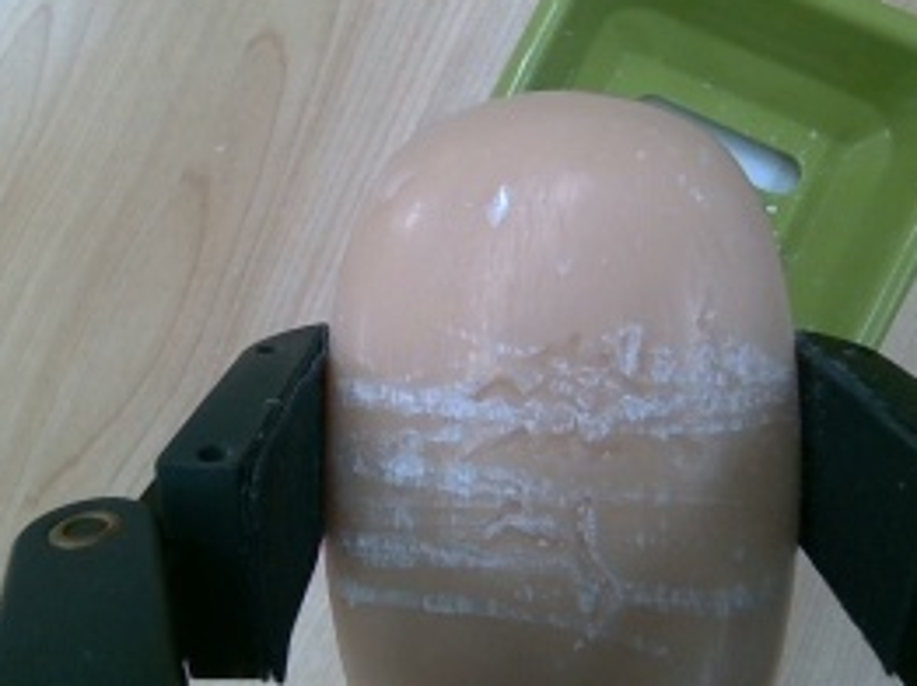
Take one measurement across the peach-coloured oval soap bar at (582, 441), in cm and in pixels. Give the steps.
Real size ~ 5.0 cm
Opposite edges: (330, 441), (796, 441)
Size in the image = 796 - 330 = 466 px
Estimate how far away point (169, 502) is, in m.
0.068
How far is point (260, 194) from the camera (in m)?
0.200
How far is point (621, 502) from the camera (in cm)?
7.4
